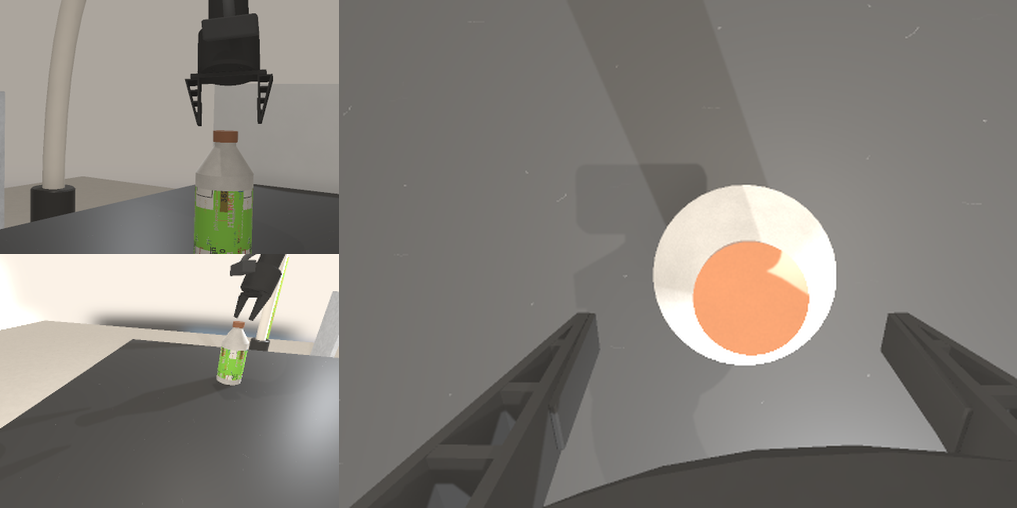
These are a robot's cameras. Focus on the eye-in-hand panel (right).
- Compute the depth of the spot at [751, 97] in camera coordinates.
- About 263 mm
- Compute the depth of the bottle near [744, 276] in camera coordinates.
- About 105 mm
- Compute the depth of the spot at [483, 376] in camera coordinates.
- About 298 mm
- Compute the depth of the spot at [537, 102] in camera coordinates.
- About 280 mm
